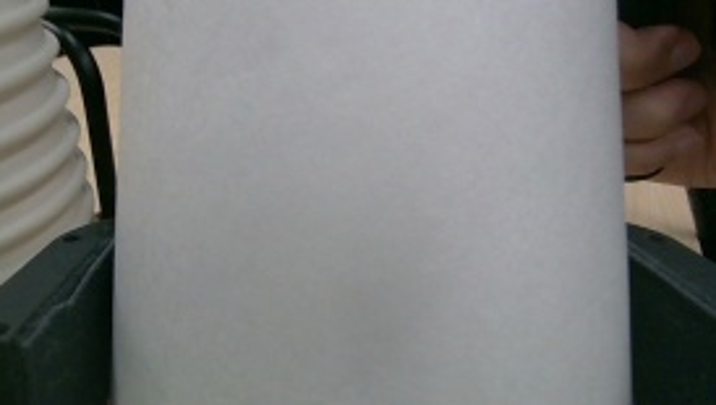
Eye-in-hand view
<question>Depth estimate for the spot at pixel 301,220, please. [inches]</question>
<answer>Around 2.3in.</answer>
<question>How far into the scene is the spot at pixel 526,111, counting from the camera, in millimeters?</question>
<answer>62mm, roughly.</answer>
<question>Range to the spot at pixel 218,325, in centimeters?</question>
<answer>Somewhere near 6.0cm.</answer>
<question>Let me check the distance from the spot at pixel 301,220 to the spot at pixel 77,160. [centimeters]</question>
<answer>Straight line: 13.1cm.</answer>
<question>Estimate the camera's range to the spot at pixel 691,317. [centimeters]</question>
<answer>I'd say 7.1cm.</answer>
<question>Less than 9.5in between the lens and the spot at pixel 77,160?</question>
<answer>yes</answer>
